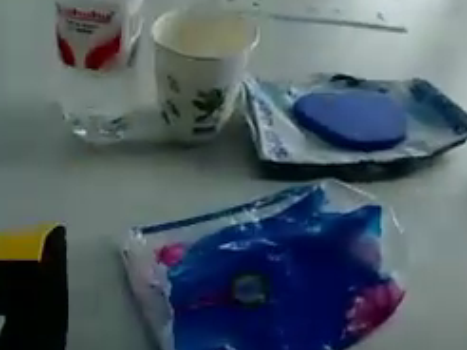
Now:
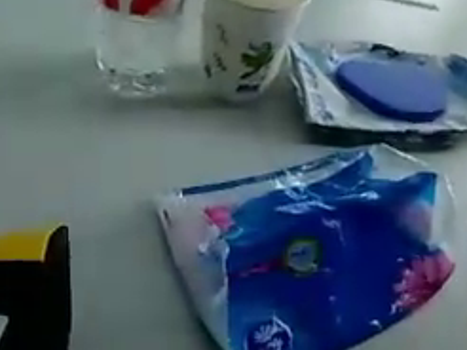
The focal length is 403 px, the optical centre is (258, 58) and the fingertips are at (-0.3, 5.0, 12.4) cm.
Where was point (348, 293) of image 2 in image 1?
[296, 322]
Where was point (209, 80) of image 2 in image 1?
[167, 125]
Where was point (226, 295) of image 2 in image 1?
[172, 327]
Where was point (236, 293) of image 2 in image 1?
[184, 325]
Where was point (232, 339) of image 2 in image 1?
out of view
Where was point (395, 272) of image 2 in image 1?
[346, 300]
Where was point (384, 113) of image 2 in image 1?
[341, 144]
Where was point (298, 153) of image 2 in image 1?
[253, 189]
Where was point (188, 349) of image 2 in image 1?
out of view
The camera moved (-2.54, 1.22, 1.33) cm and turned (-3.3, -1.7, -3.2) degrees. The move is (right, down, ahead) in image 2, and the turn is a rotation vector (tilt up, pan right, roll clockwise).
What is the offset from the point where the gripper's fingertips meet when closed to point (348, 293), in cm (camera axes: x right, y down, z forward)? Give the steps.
Match in image 1: (296, 322)
Lens distortion: too large to triangulate
Depth by eye ≈ 16.0 cm
Right of the camera ≈ 4.1 cm
Down from the camera ≈ 10.9 cm
From the fingertips = (right, down, depth) − fingertips = (4.1, 10.9, 16.0) − (-0.3, 5.0, 12.4) = (4.4, 5.9, 3.6) cm
Between the fingers? no
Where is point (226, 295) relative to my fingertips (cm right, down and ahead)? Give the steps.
Match in image 1: (172, 327)
Lens distortion: too large to triangulate
Depth by eye ≈ 14.2 cm
Right of the camera ≈ -1.3 cm
Down from the camera ≈ 9.6 cm
From the fingertips = (right, down, depth) − fingertips = (-1.3, 9.6, 14.2) − (-0.3, 5.0, 12.4) = (-1.0, 4.6, 1.8) cm
Between the fingers? no
